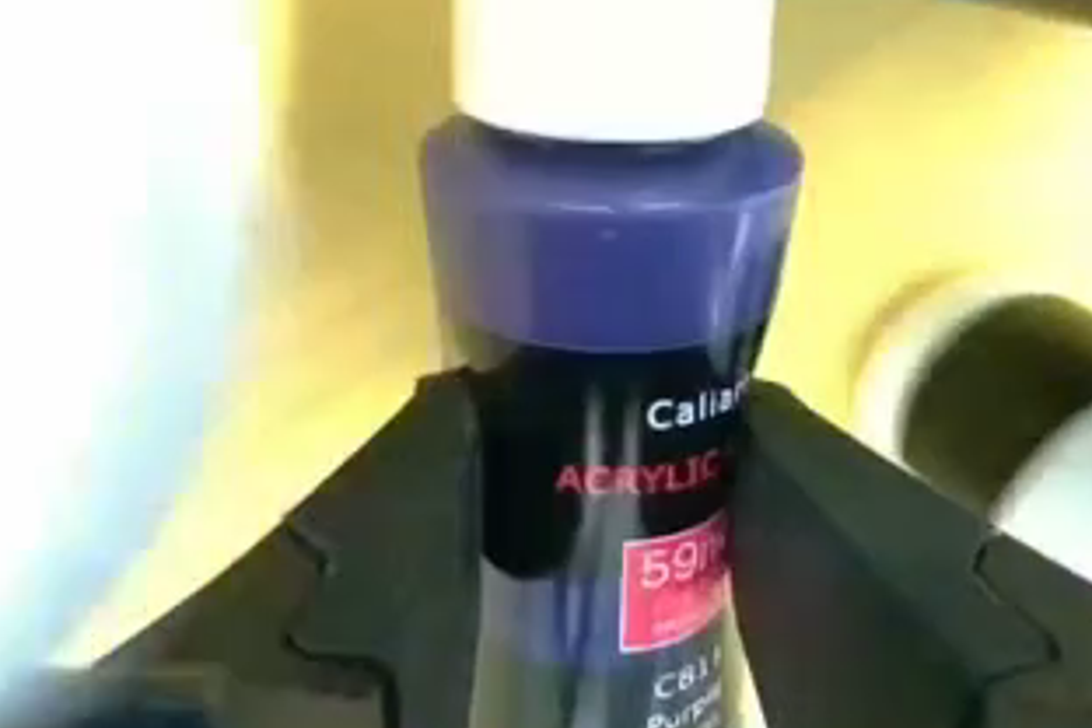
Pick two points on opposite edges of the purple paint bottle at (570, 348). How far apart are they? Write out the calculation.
Actual span ≈ 2.5 cm
Edges: (453, 348), (757, 348)
Apparent span = 757 − 453 = 304 px
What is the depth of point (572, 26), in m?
0.083
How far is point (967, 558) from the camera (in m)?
0.068
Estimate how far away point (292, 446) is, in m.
0.136
